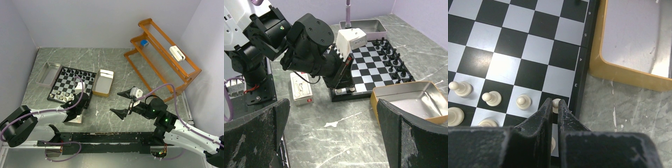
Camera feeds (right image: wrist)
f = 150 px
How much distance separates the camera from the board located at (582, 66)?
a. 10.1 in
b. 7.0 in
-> b
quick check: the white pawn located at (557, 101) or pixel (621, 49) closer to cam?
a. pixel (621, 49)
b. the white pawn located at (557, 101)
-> b
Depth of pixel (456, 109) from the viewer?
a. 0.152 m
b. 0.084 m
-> a
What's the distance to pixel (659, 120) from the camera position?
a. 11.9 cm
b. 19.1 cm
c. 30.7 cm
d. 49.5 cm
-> b
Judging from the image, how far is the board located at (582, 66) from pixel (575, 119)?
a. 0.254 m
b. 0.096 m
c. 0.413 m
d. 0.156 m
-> b
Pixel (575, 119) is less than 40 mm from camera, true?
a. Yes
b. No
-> b
